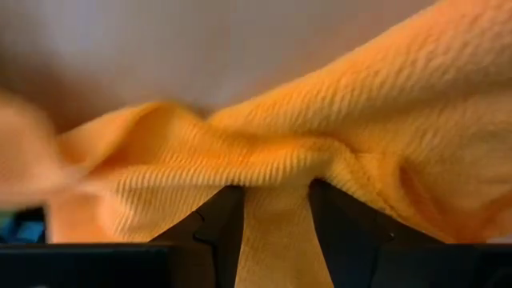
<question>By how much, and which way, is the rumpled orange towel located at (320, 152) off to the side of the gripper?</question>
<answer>Right: 0.5 inches.</answer>
